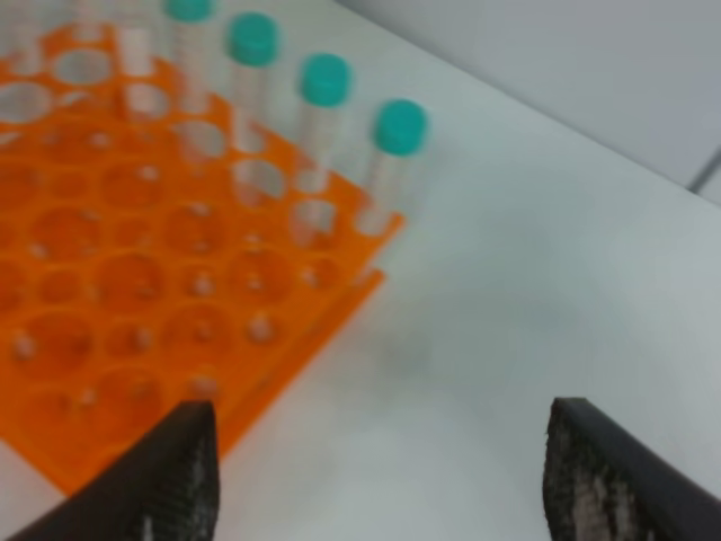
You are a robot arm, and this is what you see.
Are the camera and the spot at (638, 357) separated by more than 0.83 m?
No
